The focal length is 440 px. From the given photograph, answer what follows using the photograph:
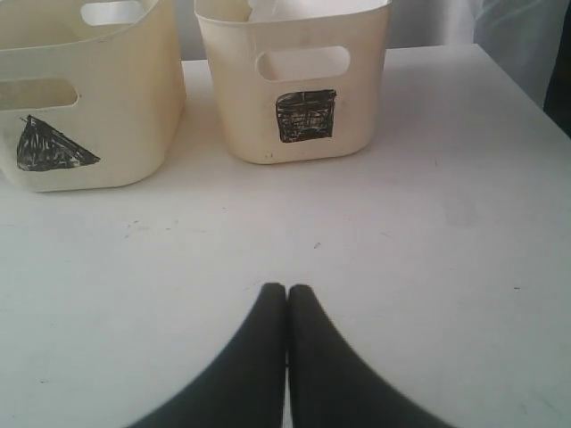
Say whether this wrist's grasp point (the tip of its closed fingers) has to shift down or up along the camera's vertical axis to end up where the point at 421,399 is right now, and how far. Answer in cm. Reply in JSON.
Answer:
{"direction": "down", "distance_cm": 9.2}

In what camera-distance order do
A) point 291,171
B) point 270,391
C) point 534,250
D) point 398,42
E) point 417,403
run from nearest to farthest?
point 270,391 < point 417,403 < point 534,250 < point 291,171 < point 398,42

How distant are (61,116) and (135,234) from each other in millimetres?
121

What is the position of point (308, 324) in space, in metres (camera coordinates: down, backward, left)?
(0.027, -0.093, -0.005)

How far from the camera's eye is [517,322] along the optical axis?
30.9 cm

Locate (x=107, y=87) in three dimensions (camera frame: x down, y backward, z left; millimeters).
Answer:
(-91, -373, 149)

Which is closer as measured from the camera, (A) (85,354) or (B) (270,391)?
(B) (270,391)

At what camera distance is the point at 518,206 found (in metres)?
0.410

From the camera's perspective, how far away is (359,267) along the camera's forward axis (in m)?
0.357

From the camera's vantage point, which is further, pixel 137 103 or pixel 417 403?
pixel 137 103

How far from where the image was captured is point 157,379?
0.940 ft

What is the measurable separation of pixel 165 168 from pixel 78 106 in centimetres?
12.8

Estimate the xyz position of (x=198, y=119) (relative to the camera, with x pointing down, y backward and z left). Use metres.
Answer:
(-0.102, -0.584, 0.114)

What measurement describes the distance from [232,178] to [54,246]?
0.583ft

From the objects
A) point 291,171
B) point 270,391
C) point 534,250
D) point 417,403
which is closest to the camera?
point 270,391

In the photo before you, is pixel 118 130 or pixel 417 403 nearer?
pixel 417 403

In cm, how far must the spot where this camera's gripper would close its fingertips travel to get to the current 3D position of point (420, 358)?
20.6

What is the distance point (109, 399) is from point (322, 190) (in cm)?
26.0

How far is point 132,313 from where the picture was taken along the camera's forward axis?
0.332 m

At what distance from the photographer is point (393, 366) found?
287 mm

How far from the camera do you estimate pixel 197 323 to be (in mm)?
321

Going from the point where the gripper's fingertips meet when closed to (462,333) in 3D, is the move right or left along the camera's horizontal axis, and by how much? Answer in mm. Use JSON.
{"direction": "right", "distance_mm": 123}

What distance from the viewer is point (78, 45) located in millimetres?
336

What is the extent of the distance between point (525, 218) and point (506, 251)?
52 mm

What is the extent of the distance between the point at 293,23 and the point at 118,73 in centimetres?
15.1

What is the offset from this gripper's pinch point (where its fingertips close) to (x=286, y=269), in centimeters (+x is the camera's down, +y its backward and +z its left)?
(2.9, -23.9, -0.3)

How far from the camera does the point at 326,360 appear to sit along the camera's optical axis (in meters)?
0.079
